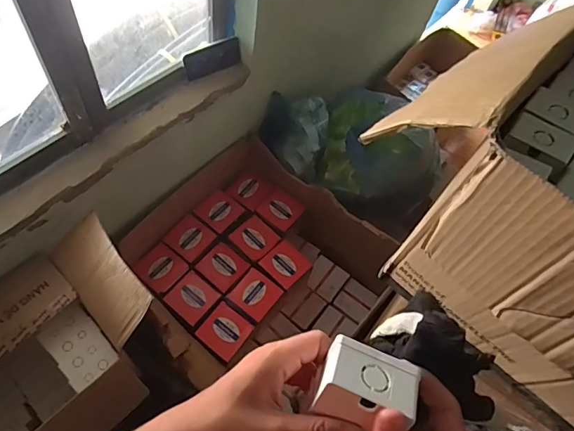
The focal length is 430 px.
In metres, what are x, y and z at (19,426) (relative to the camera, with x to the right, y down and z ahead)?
(-0.576, 0.454, 0.886)

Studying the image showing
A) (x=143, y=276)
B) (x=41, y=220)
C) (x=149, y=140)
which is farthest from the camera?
(x=143, y=276)

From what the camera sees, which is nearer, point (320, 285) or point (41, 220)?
point (41, 220)

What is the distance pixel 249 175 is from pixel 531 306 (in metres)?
1.08

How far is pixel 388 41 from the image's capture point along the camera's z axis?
68.70 inches

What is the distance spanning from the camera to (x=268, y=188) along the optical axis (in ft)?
4.68

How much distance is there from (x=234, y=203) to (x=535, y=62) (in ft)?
3.40

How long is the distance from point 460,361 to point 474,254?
113mm

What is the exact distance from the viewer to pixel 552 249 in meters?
0.36

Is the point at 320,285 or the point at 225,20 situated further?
the point at 320,285

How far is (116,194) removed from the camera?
3.237 feet

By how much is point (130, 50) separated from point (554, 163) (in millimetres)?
804

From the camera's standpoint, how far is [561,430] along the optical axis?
53.8 cm

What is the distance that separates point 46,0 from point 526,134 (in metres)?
0.73

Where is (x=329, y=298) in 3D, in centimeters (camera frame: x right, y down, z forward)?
(13.2, 26.4, 140.9)

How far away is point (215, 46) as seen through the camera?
3.474ft

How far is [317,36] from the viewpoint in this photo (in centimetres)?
131.4

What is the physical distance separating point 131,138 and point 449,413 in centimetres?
83.5

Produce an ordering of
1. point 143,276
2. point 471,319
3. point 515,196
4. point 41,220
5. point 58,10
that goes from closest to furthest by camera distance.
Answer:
1. point 515,196
2. point 471,319
3. point 58,10
4. point 41,220
5. point 143,276

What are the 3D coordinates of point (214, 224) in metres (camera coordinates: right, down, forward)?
(-0.223, 0.028, 1.311)

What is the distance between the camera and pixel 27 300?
84.3 cm

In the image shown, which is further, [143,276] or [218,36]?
[143,276]

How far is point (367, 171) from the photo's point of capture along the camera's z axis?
124.4cm
